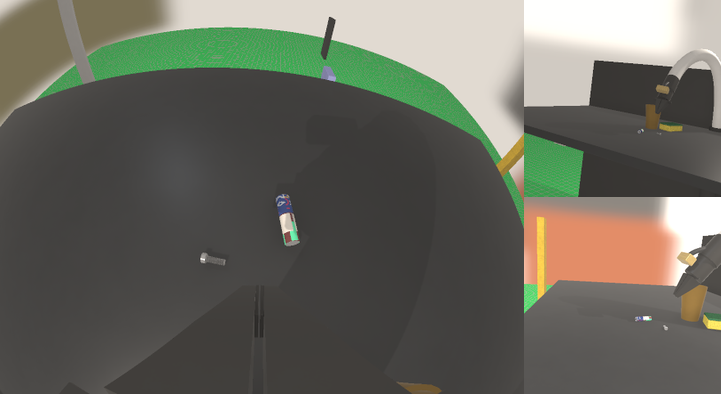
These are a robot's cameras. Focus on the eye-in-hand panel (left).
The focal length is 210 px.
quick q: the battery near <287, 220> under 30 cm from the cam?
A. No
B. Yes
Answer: B.
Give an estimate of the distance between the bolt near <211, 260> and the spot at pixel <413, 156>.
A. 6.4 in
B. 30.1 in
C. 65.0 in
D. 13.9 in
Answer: D.
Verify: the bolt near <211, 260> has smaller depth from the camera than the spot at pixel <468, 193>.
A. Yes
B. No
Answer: A.
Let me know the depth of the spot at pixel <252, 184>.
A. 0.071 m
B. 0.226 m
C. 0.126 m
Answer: B.
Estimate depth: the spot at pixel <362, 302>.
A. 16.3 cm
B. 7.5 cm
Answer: A.
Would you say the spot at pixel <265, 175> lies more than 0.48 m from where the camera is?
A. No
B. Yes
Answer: A.
